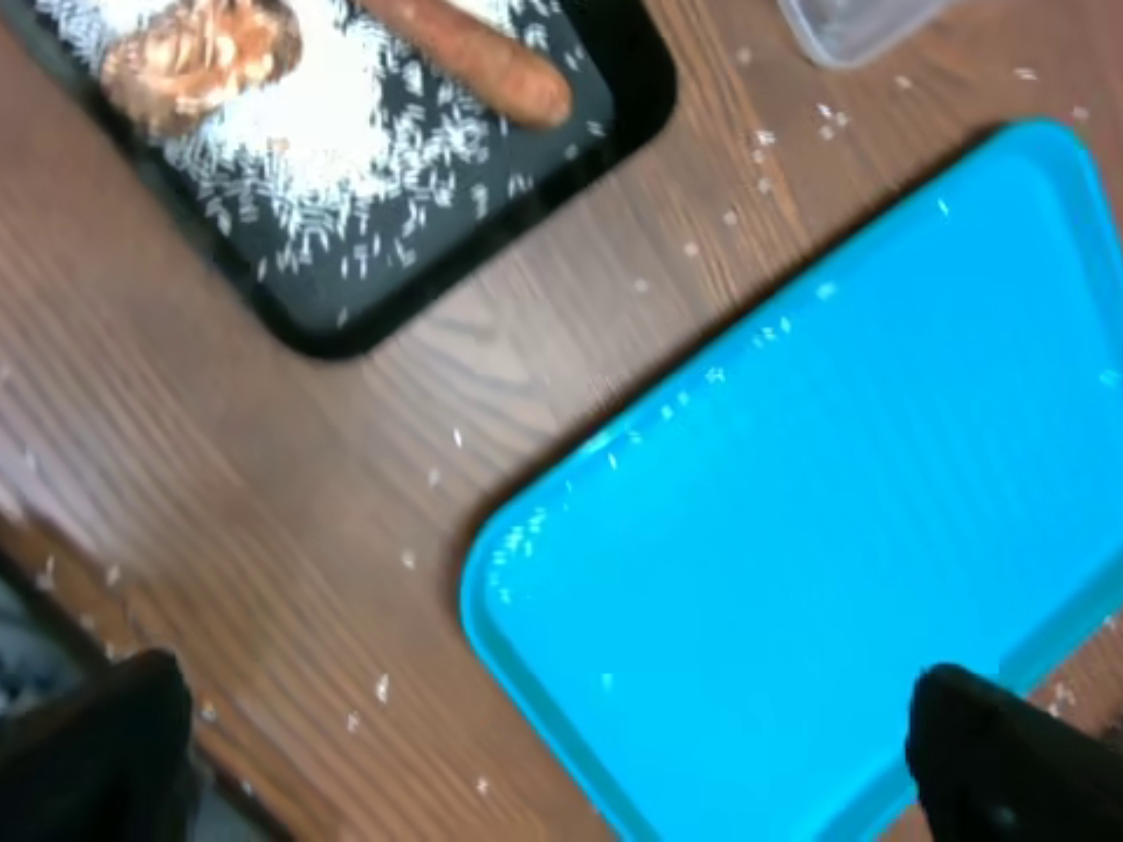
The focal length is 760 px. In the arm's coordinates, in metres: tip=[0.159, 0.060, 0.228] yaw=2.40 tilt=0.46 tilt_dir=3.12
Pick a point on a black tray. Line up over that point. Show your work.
Black tray: at (328, 307)
Spot straight below the gripper: (349, 415)
Error right in the picture ~ -0.007 m
Error up in the picture ~ 0.045 m
Picture right, in the arm's axes = (cos(yaw), sin(yaw)) = (cos(2.40), sin(2.40)) = (-0.737, 0.675)
Picture up, in the arm's axes = (-sin(yaw), cos(yaw)) = (-0.675, -0.737)
Move = error right * picture right + error up * picture up = -0.007 * (-0.737, 0.675) + 0.045 * (-0.675, -0.737) = (-0.025, -0.038) m
Goal = tip + move = (0.159, 0.060) + (-0.025, -0.038) = (0.134, 0.022) m
Distance to move = sqrt((-0.025)**2 + (-0.038)**2) = 0.045 m
Lined up before moving (within 0.02 m)? 0.045 >= 0.02, so no
